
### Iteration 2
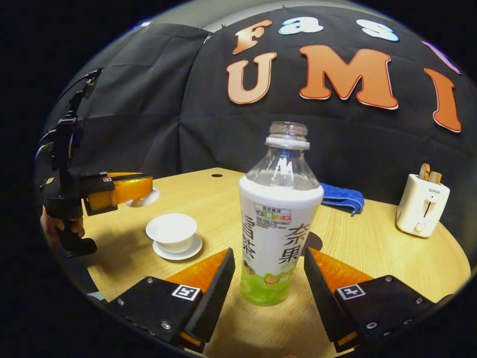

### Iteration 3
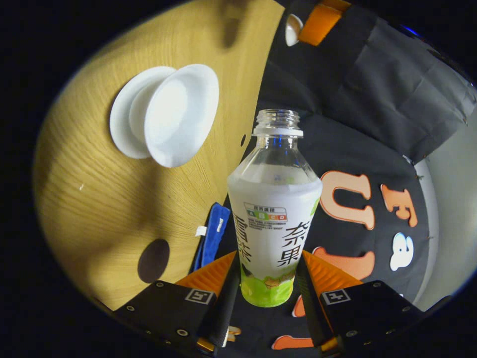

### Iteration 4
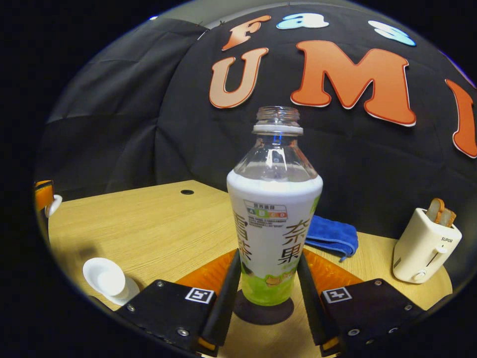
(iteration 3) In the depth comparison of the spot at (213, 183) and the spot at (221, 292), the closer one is the spot at (221, 292).
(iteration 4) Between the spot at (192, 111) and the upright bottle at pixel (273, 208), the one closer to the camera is the upright bottle at pixel (273, 208).
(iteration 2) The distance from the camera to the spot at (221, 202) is 45 cm.
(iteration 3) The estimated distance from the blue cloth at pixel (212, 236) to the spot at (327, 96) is 89 cm.
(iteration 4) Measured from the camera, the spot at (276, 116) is 8 cm away.
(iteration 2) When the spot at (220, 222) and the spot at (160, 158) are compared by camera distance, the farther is the spot at (160, 158).
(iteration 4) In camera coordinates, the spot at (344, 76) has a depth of 26 cm.
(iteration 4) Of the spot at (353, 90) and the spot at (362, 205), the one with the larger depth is the spot at (362, 205).
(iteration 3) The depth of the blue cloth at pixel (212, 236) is 42 cm.
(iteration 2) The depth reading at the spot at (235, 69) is 59 cm.
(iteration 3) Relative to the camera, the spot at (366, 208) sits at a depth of 51 cm.
